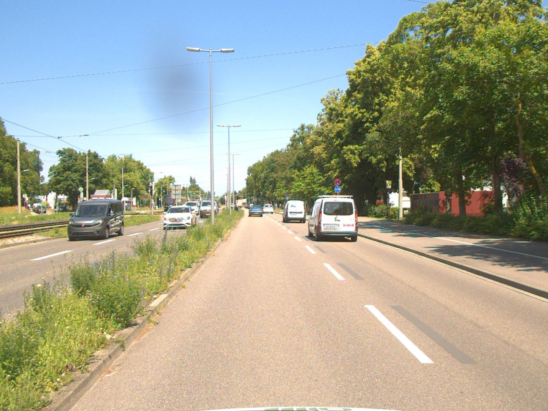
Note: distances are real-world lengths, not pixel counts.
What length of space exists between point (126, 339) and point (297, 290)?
14.7 feet

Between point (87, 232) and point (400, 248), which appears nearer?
point (400, 248)

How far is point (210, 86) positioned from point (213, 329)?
21702 millimetres

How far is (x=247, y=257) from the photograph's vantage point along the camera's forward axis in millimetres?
15986

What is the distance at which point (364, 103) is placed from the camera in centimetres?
5506

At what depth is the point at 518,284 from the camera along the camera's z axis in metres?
10.5

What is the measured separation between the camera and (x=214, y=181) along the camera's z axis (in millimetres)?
27361

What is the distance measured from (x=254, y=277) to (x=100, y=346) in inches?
247

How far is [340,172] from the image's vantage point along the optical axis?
2253 inches

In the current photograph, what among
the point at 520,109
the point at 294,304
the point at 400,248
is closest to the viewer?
the point at 294,304

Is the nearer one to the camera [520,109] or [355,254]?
[355,254]

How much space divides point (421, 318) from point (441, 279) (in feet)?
14.0

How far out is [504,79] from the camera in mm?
23071

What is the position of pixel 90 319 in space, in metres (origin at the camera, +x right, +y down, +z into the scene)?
(-1.97, 1.17, 5.96)

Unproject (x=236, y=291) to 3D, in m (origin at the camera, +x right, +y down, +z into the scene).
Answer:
(-0.66, 1.44, 9.64)

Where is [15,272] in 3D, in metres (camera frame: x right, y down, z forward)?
(-6.25, 1.55, 13.44)

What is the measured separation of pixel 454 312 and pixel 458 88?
54.3ft

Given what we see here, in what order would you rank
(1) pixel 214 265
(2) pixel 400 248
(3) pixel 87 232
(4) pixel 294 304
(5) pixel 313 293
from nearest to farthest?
1. (4) pixel 294 304
2. (5) pixel 313 293
3. (1) pixel 214 265
4. (2) pixel 400 248
5. (3) pixel 87 232

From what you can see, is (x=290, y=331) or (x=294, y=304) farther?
(x=294, y=304)

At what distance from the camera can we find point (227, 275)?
1192 centimetres

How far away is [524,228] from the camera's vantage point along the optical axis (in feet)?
67.8

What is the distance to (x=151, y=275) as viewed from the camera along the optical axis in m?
9.06

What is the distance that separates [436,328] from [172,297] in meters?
4.13
